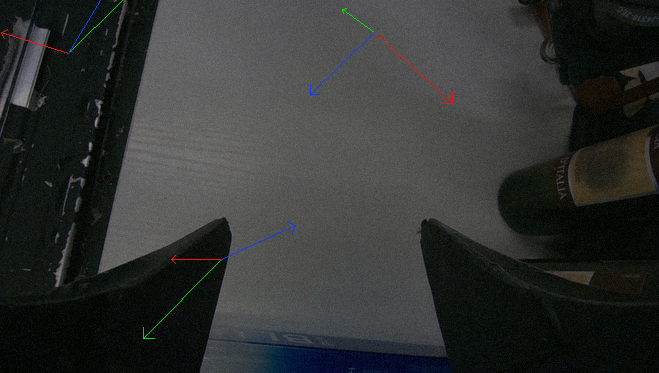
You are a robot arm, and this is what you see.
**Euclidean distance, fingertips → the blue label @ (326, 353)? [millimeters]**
approx 123 millimetres

